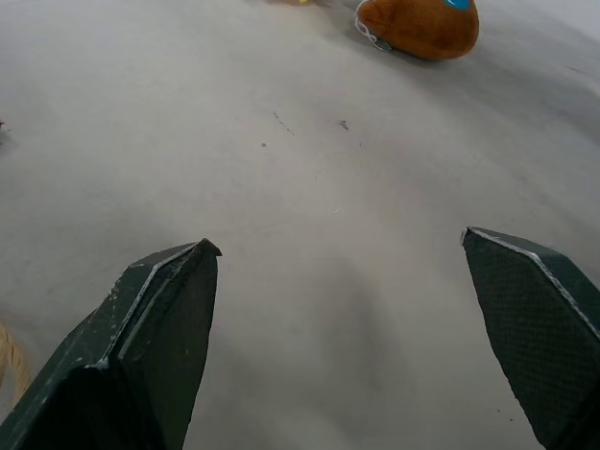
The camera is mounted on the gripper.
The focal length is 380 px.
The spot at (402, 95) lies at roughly 0.246 m from the camera.
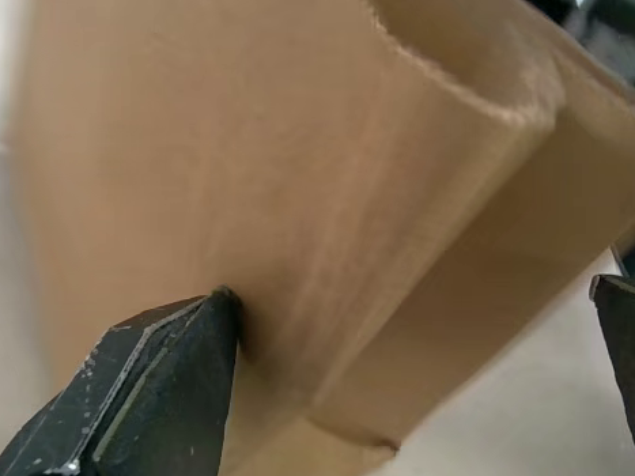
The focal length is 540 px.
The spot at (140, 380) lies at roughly 0.064 m from the camera.
